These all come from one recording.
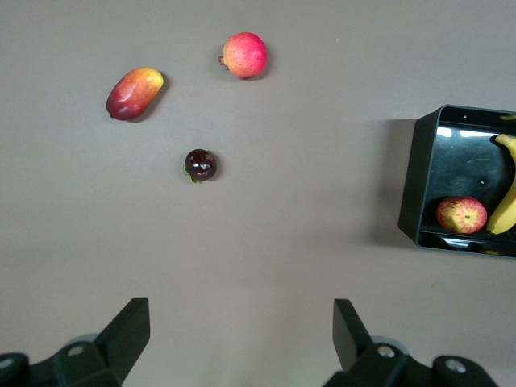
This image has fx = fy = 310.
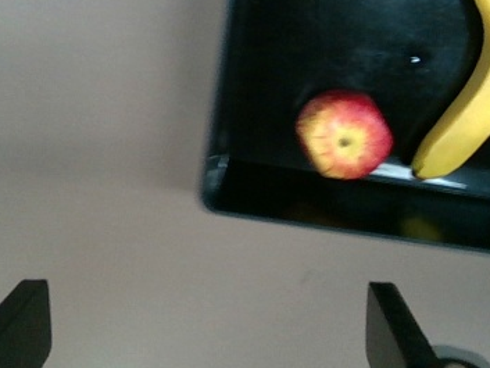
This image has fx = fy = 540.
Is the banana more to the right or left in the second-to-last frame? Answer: right
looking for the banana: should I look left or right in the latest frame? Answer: right
